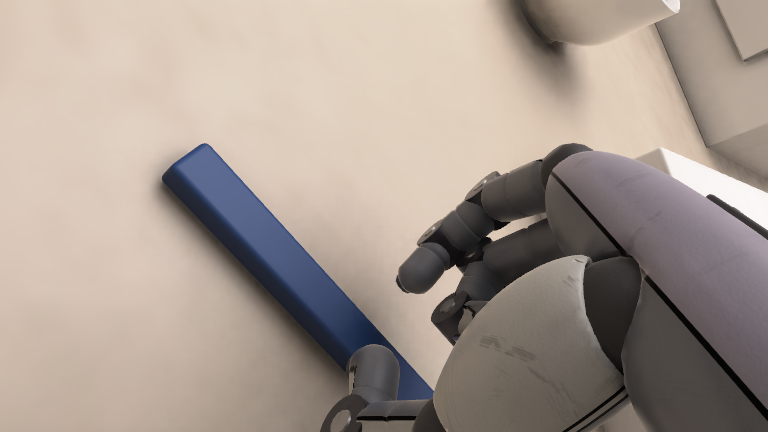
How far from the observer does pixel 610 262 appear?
0.260 ft

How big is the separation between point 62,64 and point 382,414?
0.398ft

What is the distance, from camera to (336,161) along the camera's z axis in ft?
0.627

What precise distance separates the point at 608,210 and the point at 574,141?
0.943 feet

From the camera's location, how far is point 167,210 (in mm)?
141

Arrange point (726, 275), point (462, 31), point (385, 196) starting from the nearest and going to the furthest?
1. point (726, 275)
2. point (385, 196)
3. point (462, 31)

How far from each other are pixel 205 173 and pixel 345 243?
0.187 feet

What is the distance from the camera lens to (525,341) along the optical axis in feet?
0.254

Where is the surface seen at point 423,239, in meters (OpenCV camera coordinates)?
(0.012, 0.007, 0.160)

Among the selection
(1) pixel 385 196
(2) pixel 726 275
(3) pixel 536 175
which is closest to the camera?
(2) pixel 726 275

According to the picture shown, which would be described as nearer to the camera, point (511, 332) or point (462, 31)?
point (511, 332)

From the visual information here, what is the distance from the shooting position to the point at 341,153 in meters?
0.195

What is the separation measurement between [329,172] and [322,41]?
2.39 inches

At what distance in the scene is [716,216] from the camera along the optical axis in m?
0.077

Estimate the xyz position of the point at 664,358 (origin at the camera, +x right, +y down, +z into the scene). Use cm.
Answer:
(3.5, 1.8, 6.3)

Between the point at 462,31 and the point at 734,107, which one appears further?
the point at 734,107

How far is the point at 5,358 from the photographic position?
0.106 m

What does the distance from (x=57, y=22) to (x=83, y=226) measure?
0.059 metres

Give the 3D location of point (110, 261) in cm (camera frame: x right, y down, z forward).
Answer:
(-6.8, 1.1, 12.6)

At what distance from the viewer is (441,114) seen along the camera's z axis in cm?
25.1

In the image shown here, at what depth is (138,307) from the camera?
0.127 metres

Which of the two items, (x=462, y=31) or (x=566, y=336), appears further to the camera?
(x=462, y=31)

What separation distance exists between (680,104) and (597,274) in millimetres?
649
